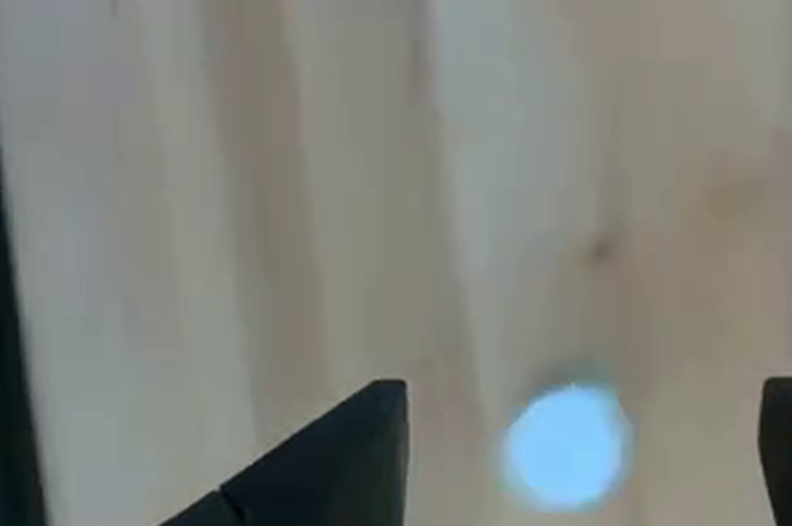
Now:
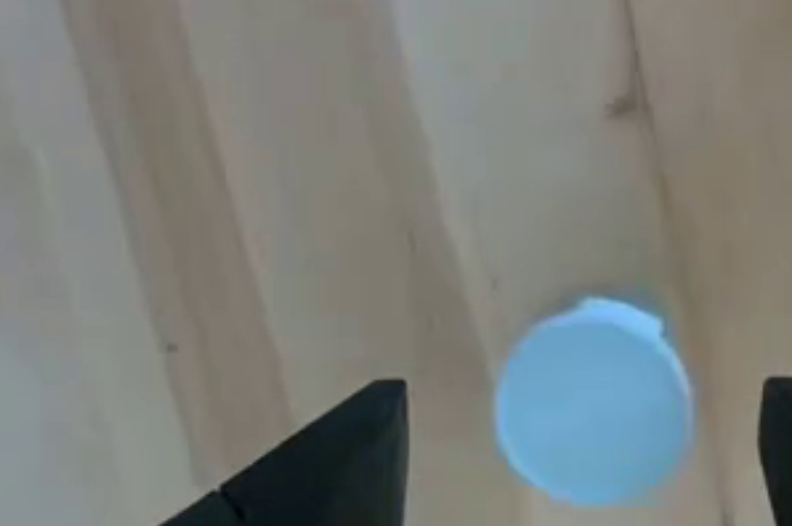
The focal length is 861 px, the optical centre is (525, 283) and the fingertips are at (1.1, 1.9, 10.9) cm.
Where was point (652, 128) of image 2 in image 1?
[618, 270]
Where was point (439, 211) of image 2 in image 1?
[466, 303]
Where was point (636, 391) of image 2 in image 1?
[593, 440]
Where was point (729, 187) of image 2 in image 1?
[665, 315]
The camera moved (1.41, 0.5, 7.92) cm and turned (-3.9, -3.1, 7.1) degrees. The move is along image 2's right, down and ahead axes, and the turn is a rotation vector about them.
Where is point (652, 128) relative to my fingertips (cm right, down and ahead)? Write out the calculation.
Same point in image 1: (618, 270)
Lens distortion: small
Corrected for the turn = (618, 270) rotated by (3.9, 3.1, -7.1) degrees = (660, 197)
Shift in y = 197 - 128 = 69 px
Pixels from centre = 197 - 283 = -86 px
Depth = (focal length * move down - pixels from centre * move ahead) / shift = (861 * 0.5 - (-86) * 7.92) / 69 = (430.5 - (-681.12)) / 69 = 1111.62 / 69 = 16.1 cm
Right of the camera = (x - centre x) * depth / focal length = (652 - 525) * 16.1 / 861 = 2.4 cm
Down from the camera = (y - centre y) * depth / focal length = (128 - 283) * 16.1 / 861 = -2.9 cm
From the fingertips = (right, down, depth) - fingertips = (2.4, -2.9, 16.1) - (1.1, 1.9, 10.9) = (1.3, -4.8, 5.2) cm
Is that point where the fingertips would close? no
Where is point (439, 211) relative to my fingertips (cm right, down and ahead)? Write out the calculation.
Same point in image 1: (466, 303)
Lens distortion: small
Corrected for the turn = (466, 303) rotated by (3.9, 3.1, -7.1) degrees = (512, 249)
Shift in x = 512 - 439 = 73 px
Pixels from centre = 512 - 525 = -13 px
Depth = (focal length * move right - pixels from centre * move ahead) / shift = (861 * 1.41 - (-13) * 7.92) / 73 = (1214.01 - (-102.96)) / 73 = 1316.97 / 73 = 18.0 cm
Right of the camera = (x - centre x) * depth / focal length = (439 - 525) * 18.0 / 861 = -1.8 cm
Down from the camera = (y - centre y) * depth / focal length = (211 - 283) * 18.0 / 861 = -1.5 cm
From the fingertips = (right, down, depth) - fingertips = (-1.8, -1.5, 18.0) - (1.1, 1.9, 10.9) = (-2.9, -3.4, 7.1) cm
Is that point where the fingertips would close? no
